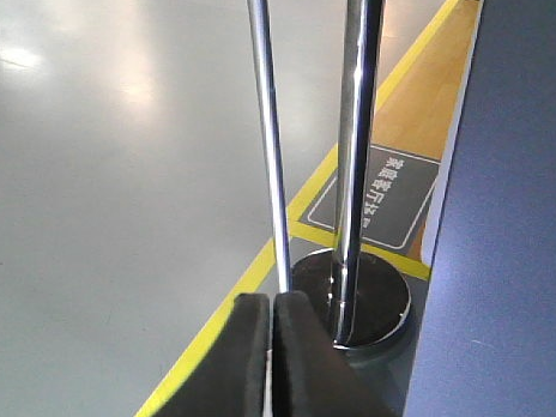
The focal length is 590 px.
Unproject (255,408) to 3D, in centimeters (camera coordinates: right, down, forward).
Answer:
(-0.3, 2.6, 8.0)

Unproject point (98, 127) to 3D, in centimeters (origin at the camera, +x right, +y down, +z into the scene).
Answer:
(-57.0, -25.8, 188.4)

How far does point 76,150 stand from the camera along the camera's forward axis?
1.79 m

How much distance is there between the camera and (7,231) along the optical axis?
1.51 meters

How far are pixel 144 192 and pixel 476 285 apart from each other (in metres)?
1.19

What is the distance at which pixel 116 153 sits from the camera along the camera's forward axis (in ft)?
5.74

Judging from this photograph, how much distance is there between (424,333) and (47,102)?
1.83 m

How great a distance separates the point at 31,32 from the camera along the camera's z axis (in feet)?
8.56

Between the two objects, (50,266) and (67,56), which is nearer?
(50,266)

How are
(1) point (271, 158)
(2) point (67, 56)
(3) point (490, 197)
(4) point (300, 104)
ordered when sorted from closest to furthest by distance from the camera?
(3) point (490, 197), (1) point (271, 158), (4) point (300, 104), (2) point (67, 56)

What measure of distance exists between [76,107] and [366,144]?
1.37m

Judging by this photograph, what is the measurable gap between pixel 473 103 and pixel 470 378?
29.5cm

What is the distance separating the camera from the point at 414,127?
1.85m

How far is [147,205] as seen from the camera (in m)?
1.53

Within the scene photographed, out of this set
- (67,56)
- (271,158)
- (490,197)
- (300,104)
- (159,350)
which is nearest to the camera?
(490,197)

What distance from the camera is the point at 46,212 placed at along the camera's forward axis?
1.56 metres

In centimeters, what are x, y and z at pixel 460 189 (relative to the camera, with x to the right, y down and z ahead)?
(14.6, -1.5, 47.5)

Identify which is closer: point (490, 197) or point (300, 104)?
point (490, 197)

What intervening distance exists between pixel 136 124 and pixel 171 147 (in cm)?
21.7

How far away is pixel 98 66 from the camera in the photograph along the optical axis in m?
2.26

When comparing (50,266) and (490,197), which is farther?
(50,266)

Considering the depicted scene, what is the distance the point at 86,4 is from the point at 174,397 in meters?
3.06

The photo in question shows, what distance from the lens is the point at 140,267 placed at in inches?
53.39
